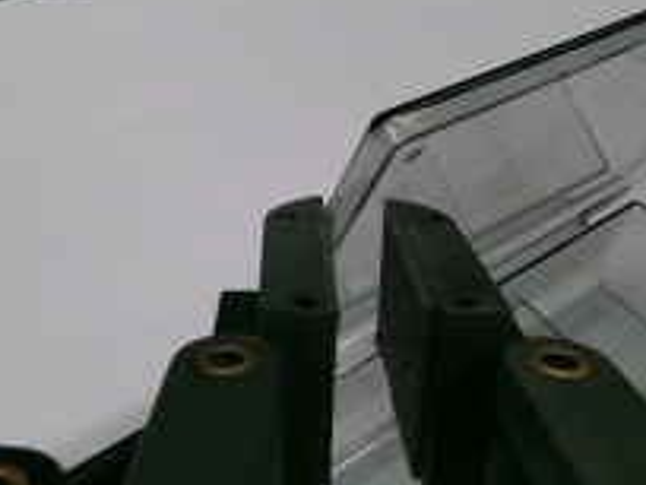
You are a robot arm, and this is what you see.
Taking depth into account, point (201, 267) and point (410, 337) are 20.3cm apart.
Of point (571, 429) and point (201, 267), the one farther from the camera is point (201, 267).
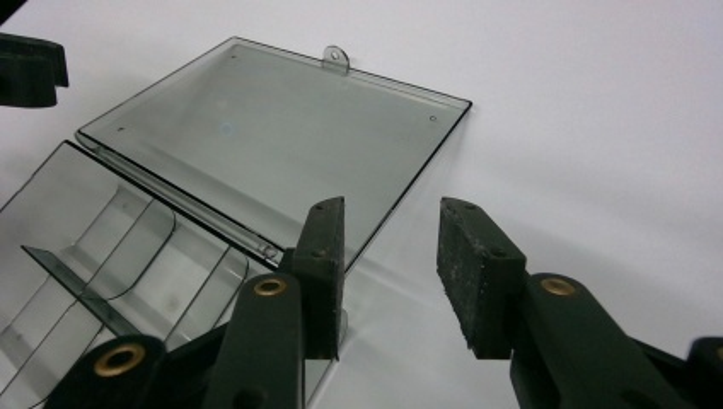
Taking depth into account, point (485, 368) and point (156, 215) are 19.5cm apart.
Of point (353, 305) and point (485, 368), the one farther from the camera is point (353, 305).
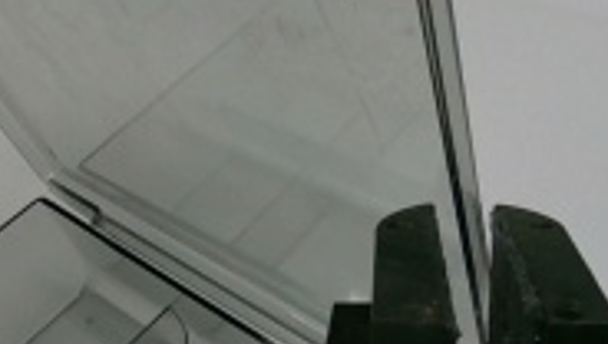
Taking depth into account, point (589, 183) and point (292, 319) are 12.8cm apart.
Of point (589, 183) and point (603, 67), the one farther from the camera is point (603, 67).
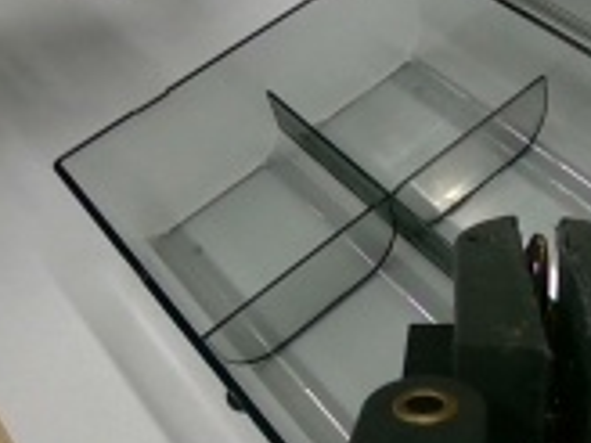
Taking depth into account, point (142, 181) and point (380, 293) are 7.6cm apart.
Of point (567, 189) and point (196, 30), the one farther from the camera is point (196, 30).
